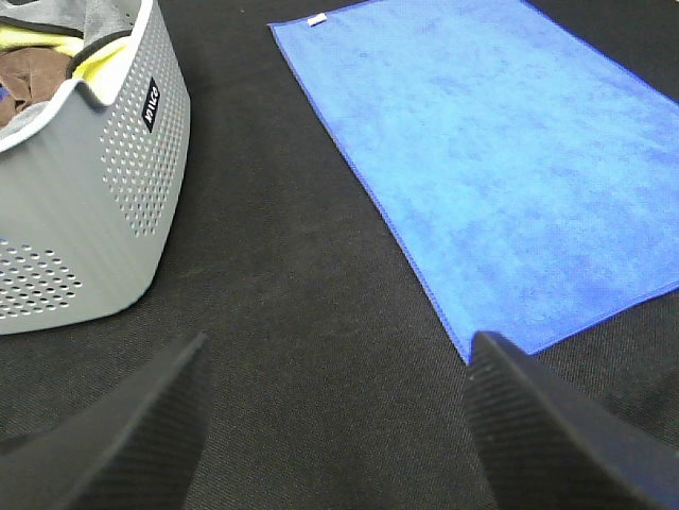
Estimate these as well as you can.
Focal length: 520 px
Range to point (253,352)?

16.1 inches.

Now find how far point (253,352) is from point (122,68).

9.8 inches.

How far away from the viewer does point (301,380) sit?

15.3 inches.

Please tell me the depth of point (206,396) as seen from the camera.

4.6 inches.

How far from the camera would you say point (122,68) is?

16.6 inches.

Along the optical axis, what's the offset from point (234,458) to point (144,338)?

2.8 inches.

How far away from the viewer does point (634,158) sit?

19.7 inches.

I'd like to know the distance between point (144,338) and point (634,158).

18.5 inches.

